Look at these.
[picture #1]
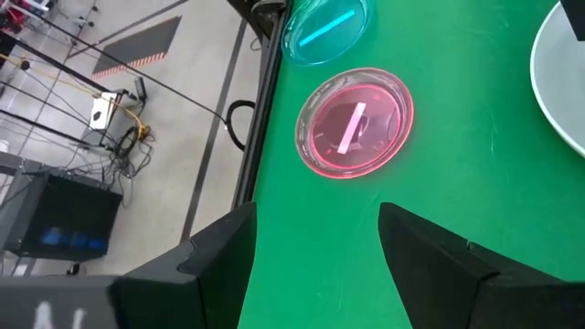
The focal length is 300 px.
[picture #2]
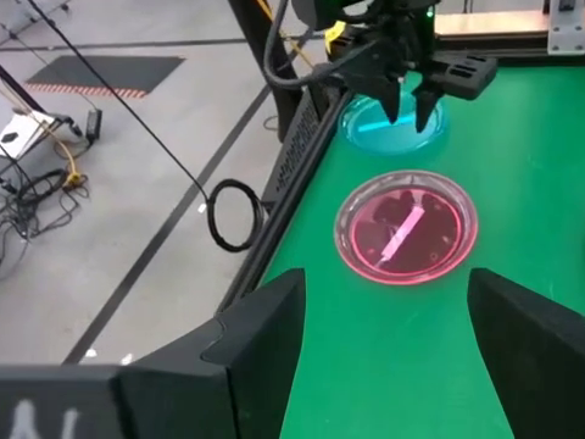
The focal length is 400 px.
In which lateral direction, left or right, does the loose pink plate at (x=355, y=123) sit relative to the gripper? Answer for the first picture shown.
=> right
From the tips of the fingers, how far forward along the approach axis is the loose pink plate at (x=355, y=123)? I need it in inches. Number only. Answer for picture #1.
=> 11.2
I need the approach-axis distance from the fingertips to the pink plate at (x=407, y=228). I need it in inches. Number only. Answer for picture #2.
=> 12.5
